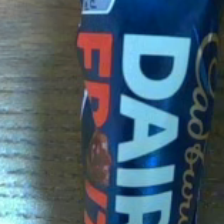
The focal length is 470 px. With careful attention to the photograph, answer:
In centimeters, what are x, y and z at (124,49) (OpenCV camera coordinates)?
(0.2, -0.9, 6.4)

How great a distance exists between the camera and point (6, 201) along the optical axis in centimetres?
10.3

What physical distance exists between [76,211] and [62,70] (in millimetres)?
31

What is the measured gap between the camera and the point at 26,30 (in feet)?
0.307

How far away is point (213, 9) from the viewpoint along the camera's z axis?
65 millimetres

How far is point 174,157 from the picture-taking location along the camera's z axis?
6.9 centimetres

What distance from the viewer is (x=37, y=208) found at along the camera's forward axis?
0.337ft

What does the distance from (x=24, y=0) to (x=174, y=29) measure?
0.040 meters

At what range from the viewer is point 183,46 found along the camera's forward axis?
64 mm

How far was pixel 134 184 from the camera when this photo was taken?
0.069 metres

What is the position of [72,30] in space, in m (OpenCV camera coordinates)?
(-0.008, -0.016, 0.092)

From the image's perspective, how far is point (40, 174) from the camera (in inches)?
3.96

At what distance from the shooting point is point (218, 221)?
0.322 ft

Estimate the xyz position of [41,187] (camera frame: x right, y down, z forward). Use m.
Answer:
(-0.015, 0.016, 0.101)
